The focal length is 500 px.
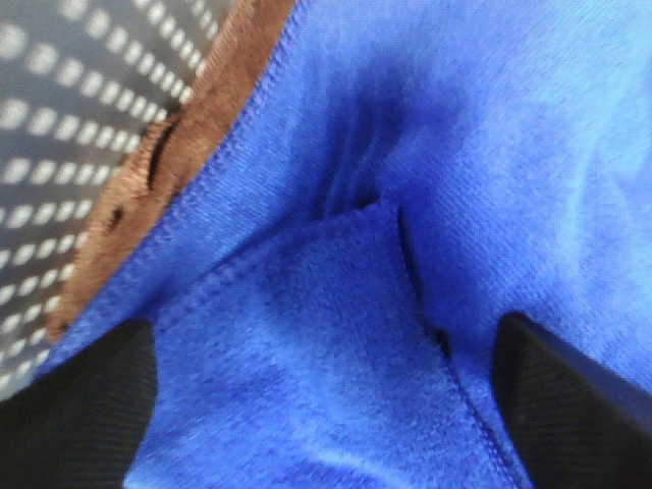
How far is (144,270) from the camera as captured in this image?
0.137 metres

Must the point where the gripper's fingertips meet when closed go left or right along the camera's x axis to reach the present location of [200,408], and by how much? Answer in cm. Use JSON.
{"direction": "left", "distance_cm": 3.1}

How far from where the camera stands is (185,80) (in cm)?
15.4

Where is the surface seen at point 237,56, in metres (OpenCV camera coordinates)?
(-0.027, -0.052, 0.158)

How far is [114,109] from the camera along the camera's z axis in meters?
0.120

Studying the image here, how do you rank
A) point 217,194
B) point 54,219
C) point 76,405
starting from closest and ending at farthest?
point 76,405 → point 54,219 → point 217,194

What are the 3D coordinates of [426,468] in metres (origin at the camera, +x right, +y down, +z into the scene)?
(0.027, 0.064, 0.132)

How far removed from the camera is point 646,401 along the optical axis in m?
0.081

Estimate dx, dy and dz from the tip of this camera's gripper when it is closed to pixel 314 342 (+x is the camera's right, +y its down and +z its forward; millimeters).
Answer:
(-2, -1, 5)

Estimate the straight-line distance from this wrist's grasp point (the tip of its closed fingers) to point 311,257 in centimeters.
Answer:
2.4

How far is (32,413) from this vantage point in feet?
0.254

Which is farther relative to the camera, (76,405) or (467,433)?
(467,433)

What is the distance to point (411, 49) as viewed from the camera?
4.93 inches

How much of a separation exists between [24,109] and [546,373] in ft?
0.341

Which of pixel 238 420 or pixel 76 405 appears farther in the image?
pixel 238 420

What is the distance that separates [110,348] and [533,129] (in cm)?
10.5

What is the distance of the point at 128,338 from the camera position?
10.3 centimetres

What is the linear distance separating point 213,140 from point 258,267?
0.047m

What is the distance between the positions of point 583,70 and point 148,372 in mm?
124

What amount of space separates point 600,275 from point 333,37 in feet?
0.295

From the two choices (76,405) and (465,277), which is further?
(465,277)

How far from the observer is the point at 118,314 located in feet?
0.440

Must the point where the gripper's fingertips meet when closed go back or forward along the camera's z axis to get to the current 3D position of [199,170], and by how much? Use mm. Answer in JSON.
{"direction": "forward", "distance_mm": 28}

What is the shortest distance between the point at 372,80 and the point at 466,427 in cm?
9.3

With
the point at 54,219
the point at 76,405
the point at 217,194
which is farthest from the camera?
the point at 217,194

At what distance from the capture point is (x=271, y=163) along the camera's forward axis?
0.140 meters

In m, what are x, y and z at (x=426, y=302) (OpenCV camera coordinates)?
(0.026, 0.021, 0.130)
